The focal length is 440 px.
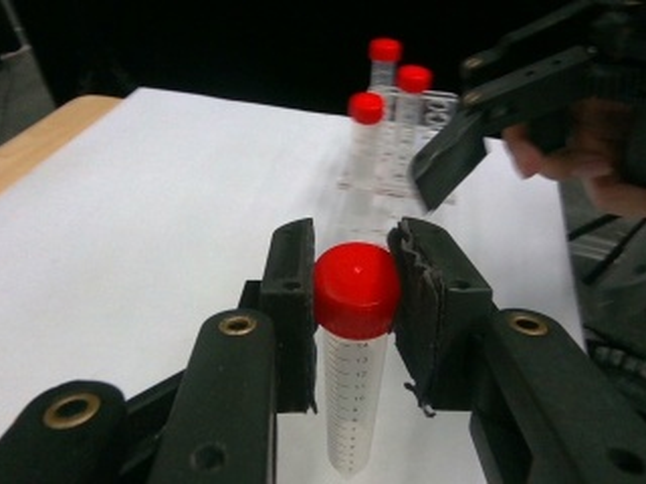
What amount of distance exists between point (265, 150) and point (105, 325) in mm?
242

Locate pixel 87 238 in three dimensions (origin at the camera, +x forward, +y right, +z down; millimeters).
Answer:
(359, -195, -3)

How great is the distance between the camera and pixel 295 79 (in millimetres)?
1040

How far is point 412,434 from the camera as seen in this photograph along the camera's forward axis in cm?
24.8

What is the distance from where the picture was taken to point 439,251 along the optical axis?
85 millimetres

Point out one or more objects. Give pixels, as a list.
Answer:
- clear tube (354, 349)

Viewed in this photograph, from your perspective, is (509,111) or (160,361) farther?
(160,361)

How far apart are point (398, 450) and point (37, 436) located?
22.4 centimetres

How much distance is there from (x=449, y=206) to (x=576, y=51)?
22.7 cm

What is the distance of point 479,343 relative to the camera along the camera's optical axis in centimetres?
7.3

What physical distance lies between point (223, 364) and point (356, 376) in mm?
45

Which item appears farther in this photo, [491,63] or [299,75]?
[299,75]

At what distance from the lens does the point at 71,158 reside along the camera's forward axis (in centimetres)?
44.3

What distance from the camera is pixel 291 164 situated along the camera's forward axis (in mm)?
445

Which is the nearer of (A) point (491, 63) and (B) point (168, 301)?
(A) point (491, 63)

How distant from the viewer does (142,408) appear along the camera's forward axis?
66 mm

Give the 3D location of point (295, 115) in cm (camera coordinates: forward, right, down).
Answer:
(51.6, -3.2, -14.8)

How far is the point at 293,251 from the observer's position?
0.09 meters
